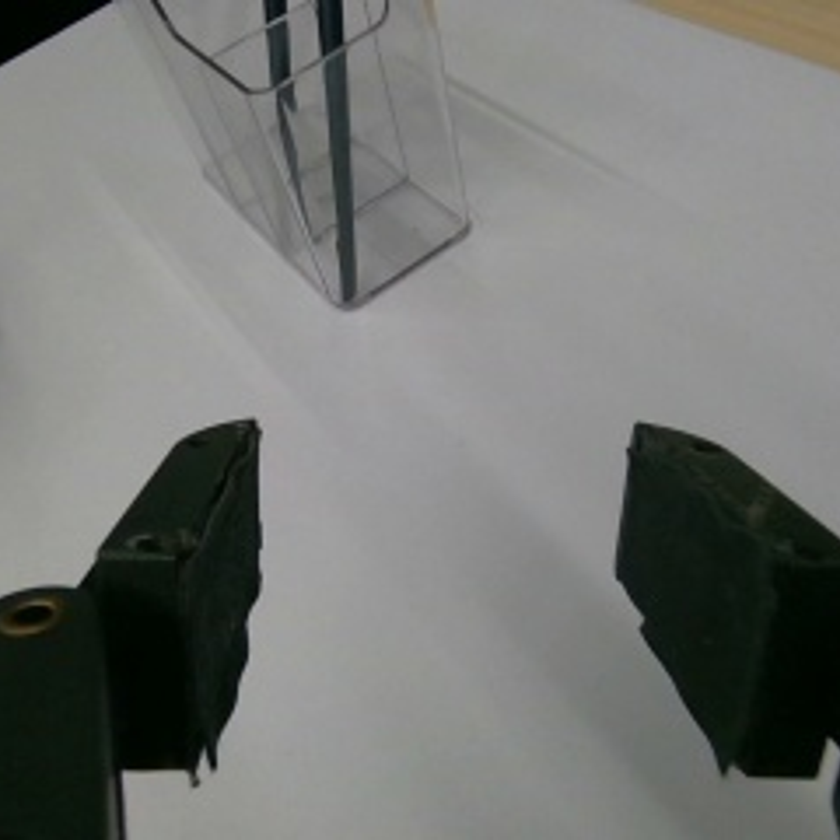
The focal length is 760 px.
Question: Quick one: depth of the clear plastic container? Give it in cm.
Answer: 21.7

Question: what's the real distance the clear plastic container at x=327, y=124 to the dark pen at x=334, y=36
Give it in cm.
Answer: 4.3

